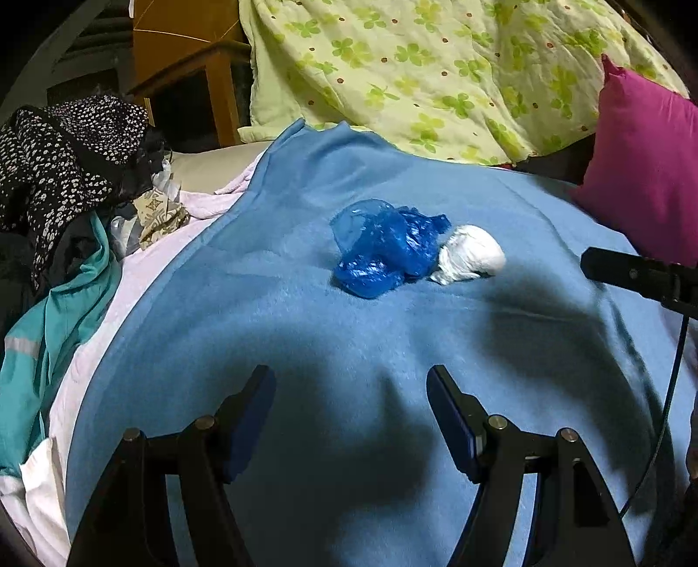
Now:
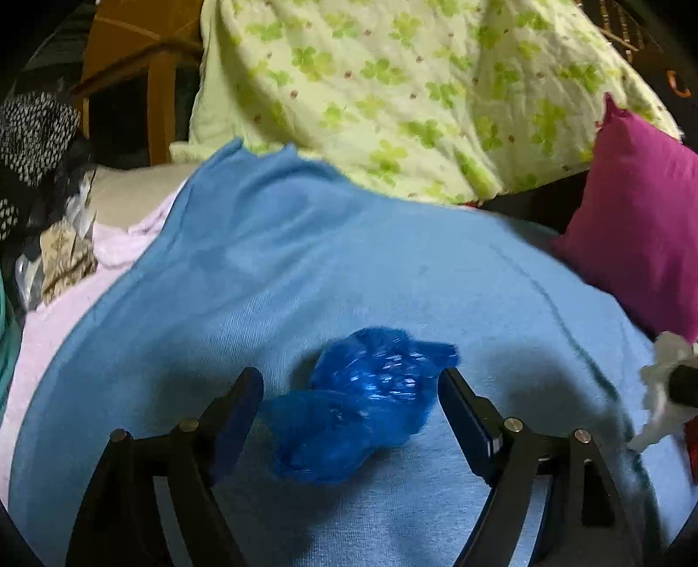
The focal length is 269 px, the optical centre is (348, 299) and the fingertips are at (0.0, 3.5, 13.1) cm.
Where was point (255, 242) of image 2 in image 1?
[323, 190]
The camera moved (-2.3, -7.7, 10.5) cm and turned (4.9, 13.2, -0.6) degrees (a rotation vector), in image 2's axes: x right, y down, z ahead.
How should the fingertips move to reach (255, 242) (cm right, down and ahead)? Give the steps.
In image 1: (323, 190)
Lens distortion: too large to triangulate
Depth by eye ≈ 30.6 cm
Right of the camera ≈ -11.3 cm
Down from the camera ≈ -7.0 cm
Offset = (right, down, depth) - fingertips = (-11.3, -7.0, 30.6) - (0.0, 3.5, 13.1) = (-11.3, -10.5, 17.5) cm
Is that point where the fingertips would close? no
